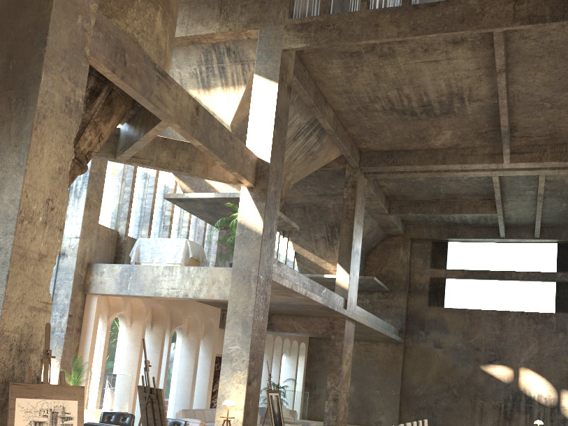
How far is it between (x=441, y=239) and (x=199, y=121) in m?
19.4

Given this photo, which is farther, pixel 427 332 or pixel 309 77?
pixel 427 332

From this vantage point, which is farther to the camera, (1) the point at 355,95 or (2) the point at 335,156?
(2) the point at 335,156

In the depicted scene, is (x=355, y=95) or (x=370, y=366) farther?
(x=370, y=366)

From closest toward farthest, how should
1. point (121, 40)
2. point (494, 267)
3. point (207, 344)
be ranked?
point (121, 40), point (207, 344), point (494, 267)

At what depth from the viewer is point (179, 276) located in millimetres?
13631

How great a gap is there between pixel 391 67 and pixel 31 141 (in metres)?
10.6

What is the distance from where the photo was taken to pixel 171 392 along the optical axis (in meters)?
56.3

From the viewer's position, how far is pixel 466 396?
84.6 ft

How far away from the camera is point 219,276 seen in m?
13.3

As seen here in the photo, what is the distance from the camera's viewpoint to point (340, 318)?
753 inches

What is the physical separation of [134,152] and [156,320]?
668 cm

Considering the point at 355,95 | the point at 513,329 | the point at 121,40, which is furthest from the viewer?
the point at 513,329

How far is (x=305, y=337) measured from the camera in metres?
27.5

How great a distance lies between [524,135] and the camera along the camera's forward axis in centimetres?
1789

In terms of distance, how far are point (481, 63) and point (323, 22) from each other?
385 cm

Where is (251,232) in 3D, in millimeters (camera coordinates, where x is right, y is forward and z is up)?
(-679, 12834, -421)

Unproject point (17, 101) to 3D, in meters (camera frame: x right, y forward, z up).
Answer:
(-2.64, 6.40, 1.09)

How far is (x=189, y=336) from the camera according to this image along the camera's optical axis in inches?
737

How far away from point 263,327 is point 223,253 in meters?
8.72

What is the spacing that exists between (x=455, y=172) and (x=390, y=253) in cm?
931

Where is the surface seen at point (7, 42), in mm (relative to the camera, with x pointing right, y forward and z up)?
(-2821, 6673, 1714)

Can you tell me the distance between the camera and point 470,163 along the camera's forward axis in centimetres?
1906
